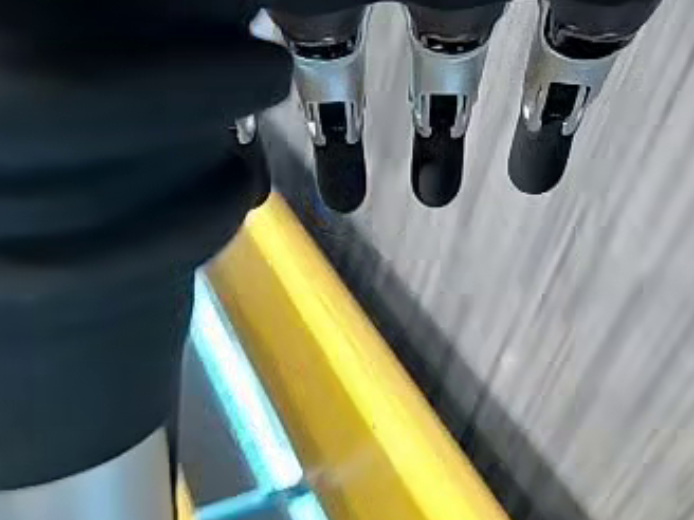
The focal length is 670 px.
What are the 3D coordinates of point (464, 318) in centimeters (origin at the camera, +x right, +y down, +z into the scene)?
(17.7, 8.7, 98.4)

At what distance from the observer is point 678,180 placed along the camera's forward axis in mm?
630

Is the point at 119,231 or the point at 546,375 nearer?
the point at 119,231

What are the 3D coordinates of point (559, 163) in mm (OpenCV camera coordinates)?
(54, -24, 165)

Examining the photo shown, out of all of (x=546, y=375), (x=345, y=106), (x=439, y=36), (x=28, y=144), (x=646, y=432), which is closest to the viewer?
(x=28, y=144)

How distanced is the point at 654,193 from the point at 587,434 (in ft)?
1.10

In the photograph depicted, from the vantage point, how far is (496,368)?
948 mm

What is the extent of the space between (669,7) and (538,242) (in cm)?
30.5

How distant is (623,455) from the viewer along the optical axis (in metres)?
0.78

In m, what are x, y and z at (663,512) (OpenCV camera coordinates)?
(0.371, 0.297, 0.743)

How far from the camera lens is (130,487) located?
6.6cm

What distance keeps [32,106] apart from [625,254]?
73.4 centimetres

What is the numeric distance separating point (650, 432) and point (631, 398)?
0.141 ft

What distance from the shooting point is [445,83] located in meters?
0.15

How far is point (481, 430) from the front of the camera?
101.6 cm

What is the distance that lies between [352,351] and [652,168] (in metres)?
0.45

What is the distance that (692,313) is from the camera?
2.130ft

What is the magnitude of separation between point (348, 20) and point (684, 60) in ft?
1.89

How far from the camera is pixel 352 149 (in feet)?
0.59

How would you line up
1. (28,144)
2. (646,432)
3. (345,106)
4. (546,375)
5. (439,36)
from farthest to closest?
(546,375)
(646,432)
(345,106)
(439,36)
(28,144)

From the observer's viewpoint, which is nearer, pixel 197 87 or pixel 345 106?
pixel 197 87

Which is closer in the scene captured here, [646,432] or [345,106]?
[345,106]

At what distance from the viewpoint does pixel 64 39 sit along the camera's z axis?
0.05 meters
